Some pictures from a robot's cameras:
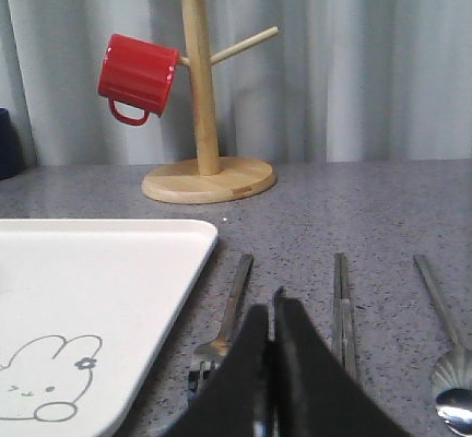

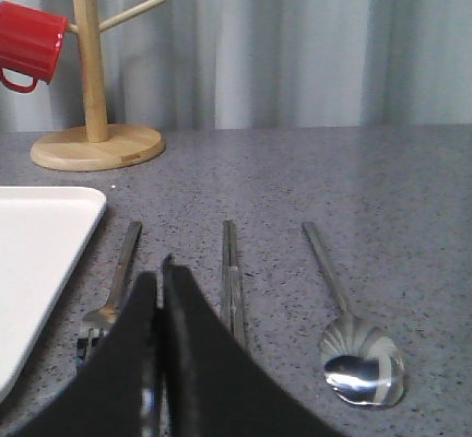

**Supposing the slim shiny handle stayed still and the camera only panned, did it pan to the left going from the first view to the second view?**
No.

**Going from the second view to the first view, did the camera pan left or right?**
Left.

